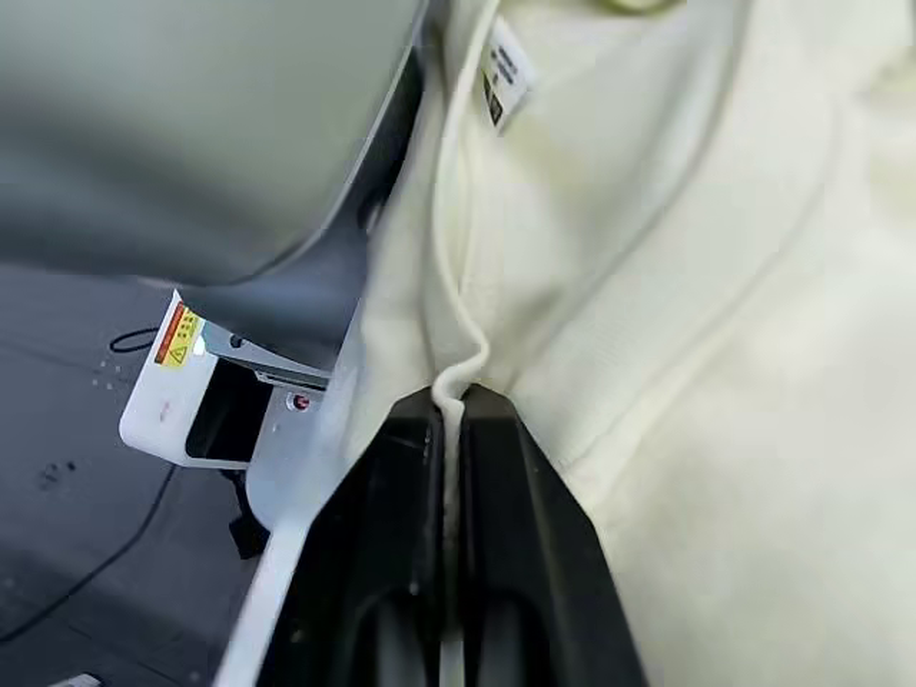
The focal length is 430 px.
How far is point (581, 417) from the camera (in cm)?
8.4
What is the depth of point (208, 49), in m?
0.06
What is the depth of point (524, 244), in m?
0.10
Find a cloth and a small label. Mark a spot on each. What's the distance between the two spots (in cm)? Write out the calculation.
Cloth: pixel (669, 264), depth ≈ 8.7 cm
Small label: pixel (510, 75), depth ≈ 10.3 cm
Difference across the image ≈ 5.7 cm
Depth difference = 10.3 − 8.7 = 1.6 cm
Distance = √(difference across the image² + depth difference²) = √(5.7² + 1.6²) = 5.9 cm
